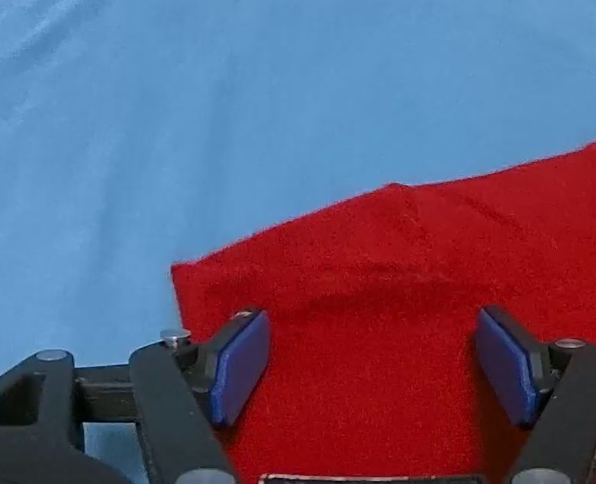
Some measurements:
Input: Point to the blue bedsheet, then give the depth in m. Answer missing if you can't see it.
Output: (227,4), 0.298 metres
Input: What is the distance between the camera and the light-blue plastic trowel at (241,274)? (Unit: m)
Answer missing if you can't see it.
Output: missing
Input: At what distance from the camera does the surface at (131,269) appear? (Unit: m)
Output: 0.176 metres.
